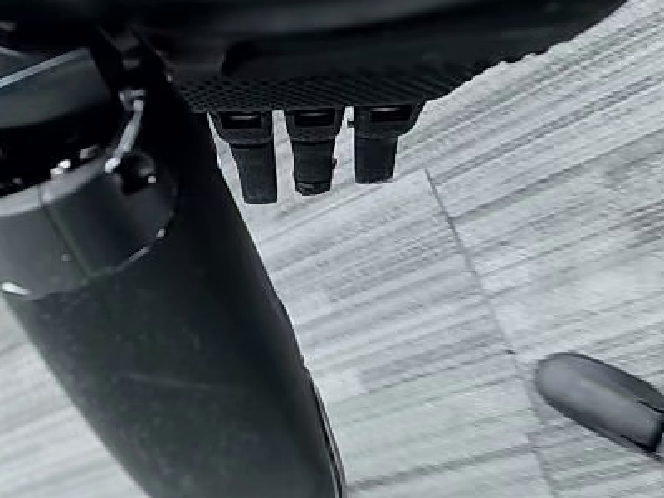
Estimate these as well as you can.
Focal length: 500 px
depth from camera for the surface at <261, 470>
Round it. The camera is 8 cm from the surface at <261, 470>.
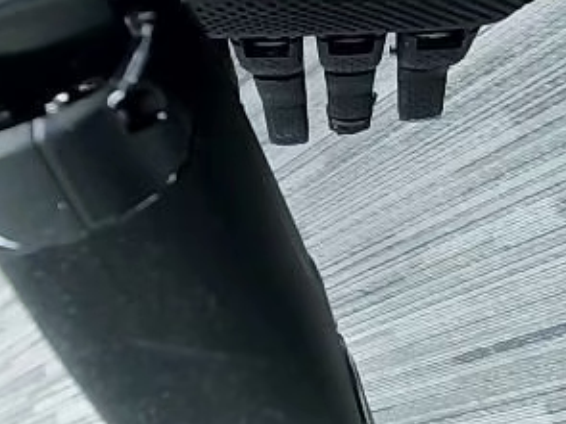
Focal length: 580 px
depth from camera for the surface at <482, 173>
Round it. The camera is 65 cm from the surface at <482, 173>.
